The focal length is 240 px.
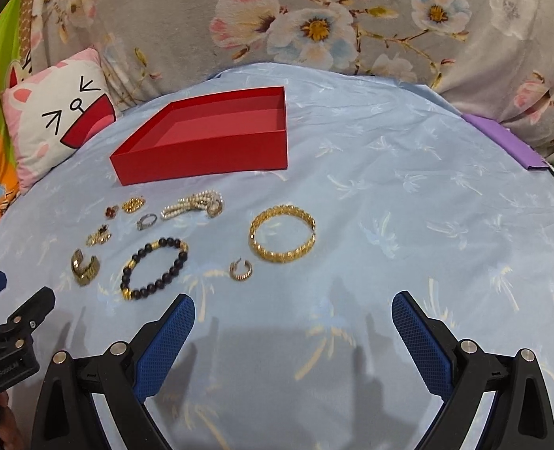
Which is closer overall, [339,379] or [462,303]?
[339,379]

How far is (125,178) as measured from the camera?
29.1cm

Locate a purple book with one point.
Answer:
(506, 141)

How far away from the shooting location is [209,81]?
55.5cm

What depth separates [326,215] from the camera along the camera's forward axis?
8.83 inches

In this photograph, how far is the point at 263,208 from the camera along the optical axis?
23.7 cm

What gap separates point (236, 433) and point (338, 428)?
58 millimetres

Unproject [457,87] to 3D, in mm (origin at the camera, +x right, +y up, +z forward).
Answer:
(464, 368, 431)

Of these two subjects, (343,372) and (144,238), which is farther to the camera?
(144,238)

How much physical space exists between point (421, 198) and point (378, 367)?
192 millimetres

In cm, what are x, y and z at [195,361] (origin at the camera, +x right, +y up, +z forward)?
(-5.4, -8.7, 13.4)

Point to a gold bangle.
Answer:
(283, 234)

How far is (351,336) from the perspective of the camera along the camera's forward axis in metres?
0.140

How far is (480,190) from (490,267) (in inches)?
5.70

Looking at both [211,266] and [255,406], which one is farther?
[211,266]

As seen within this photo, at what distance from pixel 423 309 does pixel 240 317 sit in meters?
0.131

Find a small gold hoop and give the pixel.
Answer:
(241,270)

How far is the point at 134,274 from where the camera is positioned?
0.188 m

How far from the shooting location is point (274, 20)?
1.399 feet

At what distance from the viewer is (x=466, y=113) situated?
46.3cm
